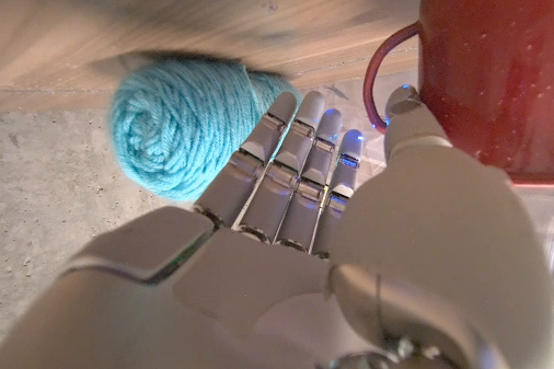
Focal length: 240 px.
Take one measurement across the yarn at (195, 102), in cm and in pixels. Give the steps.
Real size ≈ 11.9 cm
Edge pixels: (125, 172), (237, 62)
Size in pixels = √((237 − 125)² + (172 − 62)²) = 157 px
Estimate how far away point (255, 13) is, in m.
0.12
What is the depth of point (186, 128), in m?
0.16
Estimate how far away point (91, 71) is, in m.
0.18
